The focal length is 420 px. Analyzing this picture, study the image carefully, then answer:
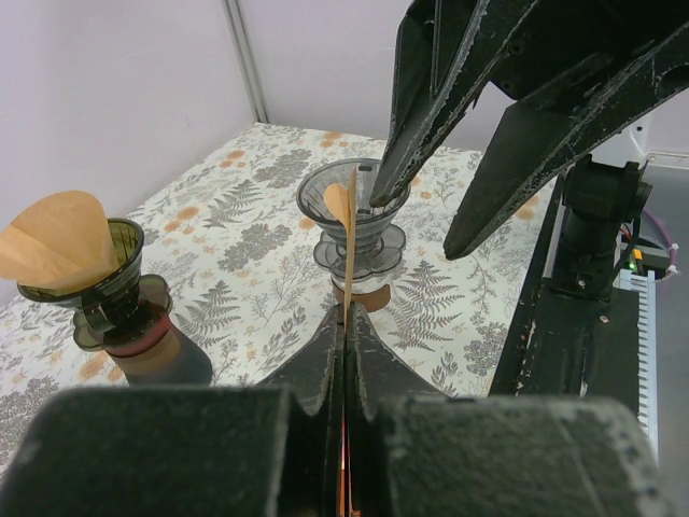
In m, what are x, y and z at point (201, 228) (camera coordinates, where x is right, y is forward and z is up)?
(-0.261, 0.736, 0.054)

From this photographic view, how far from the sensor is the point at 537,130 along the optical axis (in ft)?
0.465

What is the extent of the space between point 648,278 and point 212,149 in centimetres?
86.5

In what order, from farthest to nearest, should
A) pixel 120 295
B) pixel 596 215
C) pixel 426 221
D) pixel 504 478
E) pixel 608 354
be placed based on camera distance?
pixel 426 221
pixel 596 215
pixel 608 354
pixel 120 295
pixel 504 478

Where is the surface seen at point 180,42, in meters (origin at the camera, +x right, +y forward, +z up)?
(-0.340, 0.832, 0.432)

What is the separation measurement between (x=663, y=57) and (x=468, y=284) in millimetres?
466

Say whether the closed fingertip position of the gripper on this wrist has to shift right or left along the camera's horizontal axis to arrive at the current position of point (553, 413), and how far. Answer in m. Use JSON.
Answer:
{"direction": "right", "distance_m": 0.018}

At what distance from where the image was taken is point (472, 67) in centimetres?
12.0

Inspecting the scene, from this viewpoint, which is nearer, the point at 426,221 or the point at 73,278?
the point at 73,278

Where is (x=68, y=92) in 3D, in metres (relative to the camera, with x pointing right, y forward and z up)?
(-0.456, 0.673, 0.270)

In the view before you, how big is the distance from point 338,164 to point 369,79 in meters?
0.545

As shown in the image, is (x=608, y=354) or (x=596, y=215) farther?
(x=596, y=215)

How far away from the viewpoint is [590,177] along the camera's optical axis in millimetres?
488

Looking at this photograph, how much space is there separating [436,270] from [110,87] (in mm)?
641

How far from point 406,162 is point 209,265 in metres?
0.579

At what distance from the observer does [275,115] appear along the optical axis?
42.26 inches

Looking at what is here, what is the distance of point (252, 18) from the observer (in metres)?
0.924

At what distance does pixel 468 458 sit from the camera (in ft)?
0.100

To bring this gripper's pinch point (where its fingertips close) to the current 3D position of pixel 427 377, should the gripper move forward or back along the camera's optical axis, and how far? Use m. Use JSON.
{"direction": "forward", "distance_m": 0.322}

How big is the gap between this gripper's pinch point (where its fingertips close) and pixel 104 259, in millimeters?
269

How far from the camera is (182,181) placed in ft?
2.862

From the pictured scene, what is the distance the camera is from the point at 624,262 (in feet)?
1.806

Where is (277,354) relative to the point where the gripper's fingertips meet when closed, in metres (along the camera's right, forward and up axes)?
(-0.089, 0.369, -0.097)

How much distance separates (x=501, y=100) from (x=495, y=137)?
717 millimetres

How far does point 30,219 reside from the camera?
0.359 meters

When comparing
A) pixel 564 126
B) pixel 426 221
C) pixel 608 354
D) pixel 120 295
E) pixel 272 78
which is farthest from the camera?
pixel 272 78

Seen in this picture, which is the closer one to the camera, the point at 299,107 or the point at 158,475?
the point at 158,475
